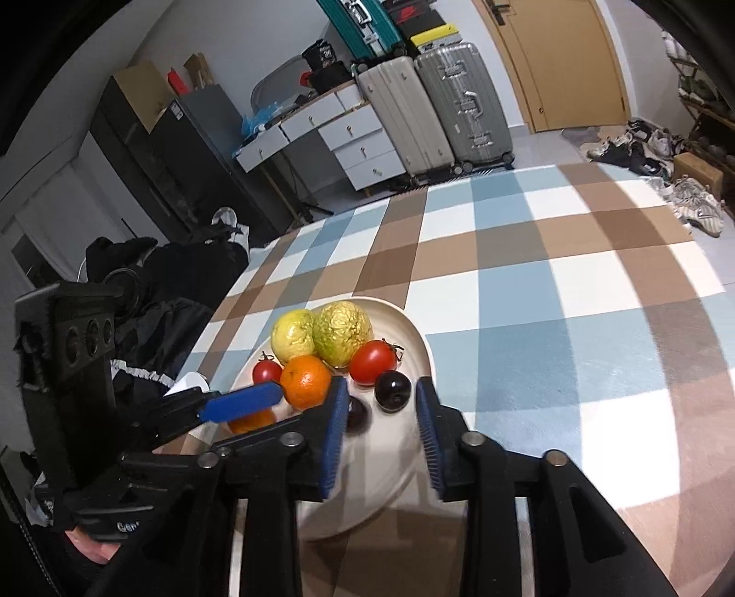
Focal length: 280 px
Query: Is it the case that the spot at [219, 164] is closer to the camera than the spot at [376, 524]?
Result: No.
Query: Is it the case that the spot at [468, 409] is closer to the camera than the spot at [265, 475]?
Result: No.
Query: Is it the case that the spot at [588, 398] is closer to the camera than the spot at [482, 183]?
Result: Yes.
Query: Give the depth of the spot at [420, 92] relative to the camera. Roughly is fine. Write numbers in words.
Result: One hundred nine centimetres.
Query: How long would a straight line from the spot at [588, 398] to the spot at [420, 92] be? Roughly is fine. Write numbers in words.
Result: One hundred fifty-four centimetres.
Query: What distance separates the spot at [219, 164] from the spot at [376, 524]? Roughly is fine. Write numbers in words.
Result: Two hundred thirteen centimetres.
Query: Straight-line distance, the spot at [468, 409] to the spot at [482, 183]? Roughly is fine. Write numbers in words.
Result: Thirty-one centimetres.
